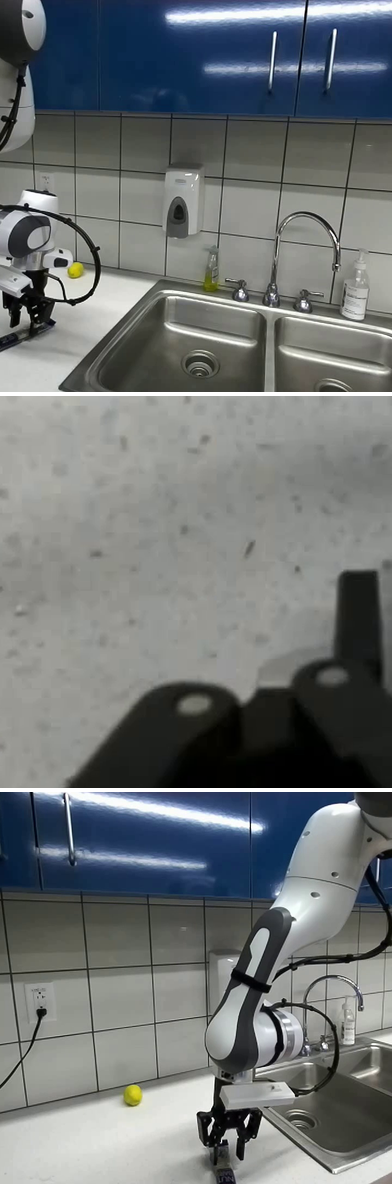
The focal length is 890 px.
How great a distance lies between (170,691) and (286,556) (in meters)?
0.068

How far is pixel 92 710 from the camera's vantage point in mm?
196

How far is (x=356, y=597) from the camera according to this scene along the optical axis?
15.1cm

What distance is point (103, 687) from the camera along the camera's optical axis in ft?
0.637

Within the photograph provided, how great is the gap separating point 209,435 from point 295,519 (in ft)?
0.079

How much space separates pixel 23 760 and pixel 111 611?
3.8 cm

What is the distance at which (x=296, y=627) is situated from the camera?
0.189 m

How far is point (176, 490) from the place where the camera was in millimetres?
179

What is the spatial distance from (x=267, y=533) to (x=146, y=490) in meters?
0.025

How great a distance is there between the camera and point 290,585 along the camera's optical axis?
0.608 feet

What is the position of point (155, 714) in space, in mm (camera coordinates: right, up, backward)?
(-5, -15, -118)

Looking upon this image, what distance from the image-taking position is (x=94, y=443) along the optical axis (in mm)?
176

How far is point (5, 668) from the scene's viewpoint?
19.3 centimetres

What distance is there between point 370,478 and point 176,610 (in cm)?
4.9

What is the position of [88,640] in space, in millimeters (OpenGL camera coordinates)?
(-21, -10, -191)

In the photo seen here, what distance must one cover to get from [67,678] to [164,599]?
0.026 metres

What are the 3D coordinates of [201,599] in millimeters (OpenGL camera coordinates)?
(2, -2, -187)

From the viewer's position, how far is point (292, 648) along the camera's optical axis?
7.49 inches
